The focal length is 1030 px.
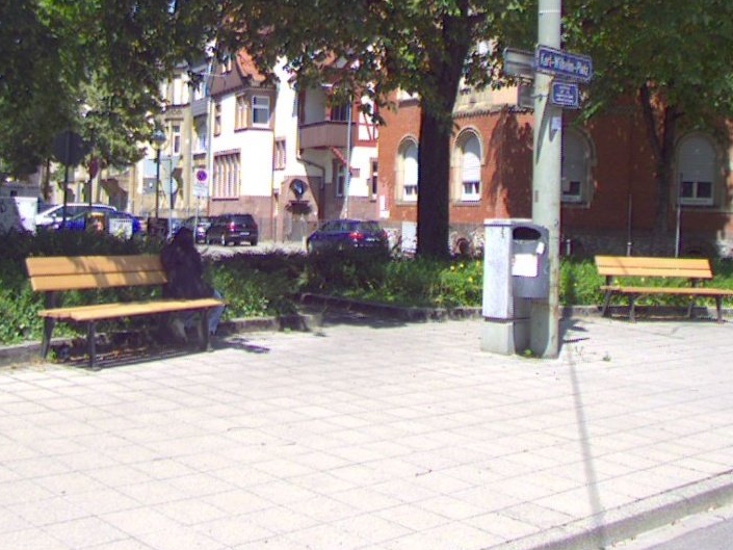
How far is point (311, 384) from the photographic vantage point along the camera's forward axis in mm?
8027

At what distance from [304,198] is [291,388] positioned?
50.6 meters

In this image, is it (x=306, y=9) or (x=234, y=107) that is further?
(x=234, y=107)

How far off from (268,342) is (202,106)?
58.2 m

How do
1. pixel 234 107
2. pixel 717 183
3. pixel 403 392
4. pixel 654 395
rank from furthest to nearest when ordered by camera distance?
pixel 234 107 → pixel 717 183 → pixel 654 395 → pixel 403 392

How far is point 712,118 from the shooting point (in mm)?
33225

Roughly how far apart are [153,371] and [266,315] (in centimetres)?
316

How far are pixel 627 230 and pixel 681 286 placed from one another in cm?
2265

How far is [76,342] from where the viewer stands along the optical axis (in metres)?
8.57

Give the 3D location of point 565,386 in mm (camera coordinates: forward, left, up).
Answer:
(8973, -1585, -875)

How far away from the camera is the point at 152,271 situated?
915 centimetres

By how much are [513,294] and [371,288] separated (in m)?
4.75

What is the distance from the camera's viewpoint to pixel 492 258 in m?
10.9

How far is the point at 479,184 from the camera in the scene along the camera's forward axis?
127 feet

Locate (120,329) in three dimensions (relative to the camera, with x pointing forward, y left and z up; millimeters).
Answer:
(9191, 2242, -476)

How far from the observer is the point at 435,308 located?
530 inches

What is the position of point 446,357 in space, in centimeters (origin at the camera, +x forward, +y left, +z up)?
(1004, -71, -74)

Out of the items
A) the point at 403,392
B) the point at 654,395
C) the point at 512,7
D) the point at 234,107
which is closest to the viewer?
the point at 403,392

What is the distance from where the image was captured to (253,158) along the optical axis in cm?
5961

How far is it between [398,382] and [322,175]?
165 ft

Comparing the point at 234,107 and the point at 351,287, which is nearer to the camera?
the point at 351,287

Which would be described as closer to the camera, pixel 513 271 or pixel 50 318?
pixel 50 318

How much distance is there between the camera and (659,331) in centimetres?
1356
